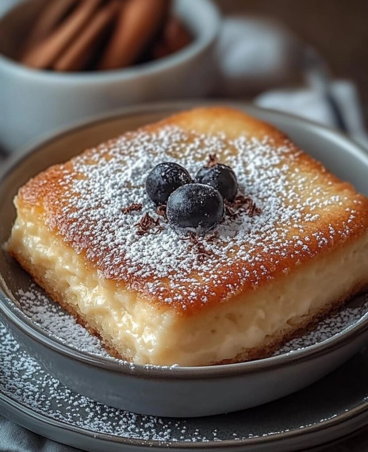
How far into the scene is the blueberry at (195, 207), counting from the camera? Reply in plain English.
The blueberry at (195, 207) is at a depth of 28.5 centimeters.
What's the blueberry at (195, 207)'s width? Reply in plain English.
Measured across, the blueberry at (195, 207) comes to 1.6 centimeters.
